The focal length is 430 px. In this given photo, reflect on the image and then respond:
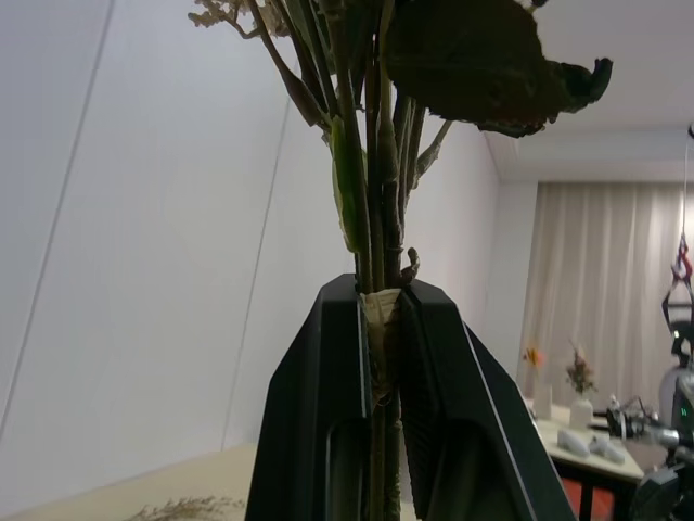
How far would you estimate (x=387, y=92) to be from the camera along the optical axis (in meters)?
0.088

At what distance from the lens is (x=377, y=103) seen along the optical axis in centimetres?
8.9

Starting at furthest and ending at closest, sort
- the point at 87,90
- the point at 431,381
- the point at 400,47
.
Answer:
the point at 87,90 > the point at 400,47 > the point at 431,381

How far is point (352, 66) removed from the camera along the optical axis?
0.291ft

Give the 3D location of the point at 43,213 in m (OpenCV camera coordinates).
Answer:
(-0.374, -0.063, 0.529)

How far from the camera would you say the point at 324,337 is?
69 mm

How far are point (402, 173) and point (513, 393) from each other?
5.0 cm

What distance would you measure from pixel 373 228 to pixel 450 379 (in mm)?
39

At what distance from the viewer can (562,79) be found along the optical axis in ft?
0.248

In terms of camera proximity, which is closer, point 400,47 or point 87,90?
point 400,47

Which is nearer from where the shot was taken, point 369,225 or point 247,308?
point 369,225

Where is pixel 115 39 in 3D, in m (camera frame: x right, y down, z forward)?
(-0.307, -0.302, 0.570)

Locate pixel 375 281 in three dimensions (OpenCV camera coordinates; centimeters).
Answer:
(0.7, 0.4, 9.2)

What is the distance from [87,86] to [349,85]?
601 mm

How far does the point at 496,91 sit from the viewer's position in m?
0.079

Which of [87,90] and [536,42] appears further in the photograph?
[87,90]

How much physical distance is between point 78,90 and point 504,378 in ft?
2.111

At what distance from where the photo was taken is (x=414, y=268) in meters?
0.097

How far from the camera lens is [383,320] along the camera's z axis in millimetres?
86

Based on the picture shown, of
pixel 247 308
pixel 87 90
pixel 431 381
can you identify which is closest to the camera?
pixel 431 381

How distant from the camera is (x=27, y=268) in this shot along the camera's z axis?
52.0 cm

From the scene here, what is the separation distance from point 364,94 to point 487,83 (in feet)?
0.083
